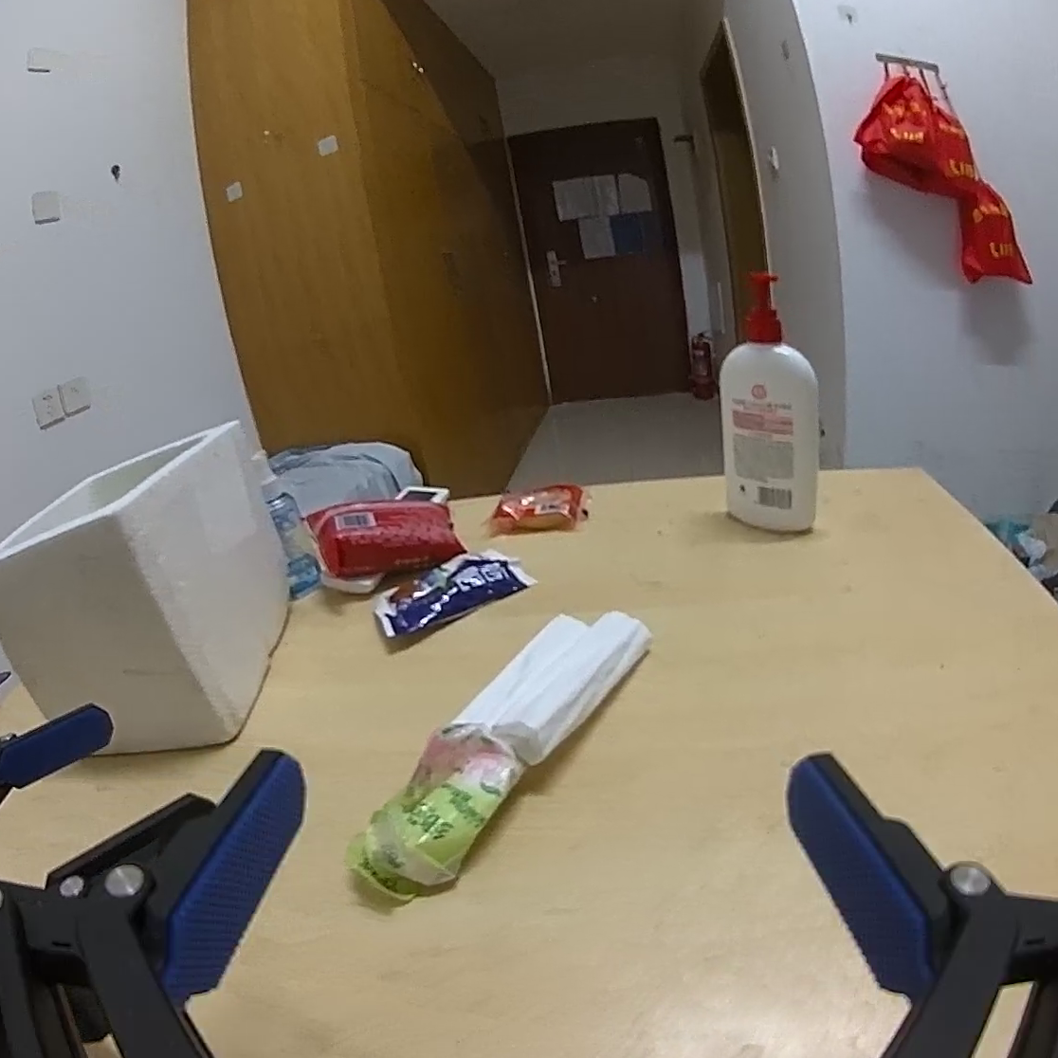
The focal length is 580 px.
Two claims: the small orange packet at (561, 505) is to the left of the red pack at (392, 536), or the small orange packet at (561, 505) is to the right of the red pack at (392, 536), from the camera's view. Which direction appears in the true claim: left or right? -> right
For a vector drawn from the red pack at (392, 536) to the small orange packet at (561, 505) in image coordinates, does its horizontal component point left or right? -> right
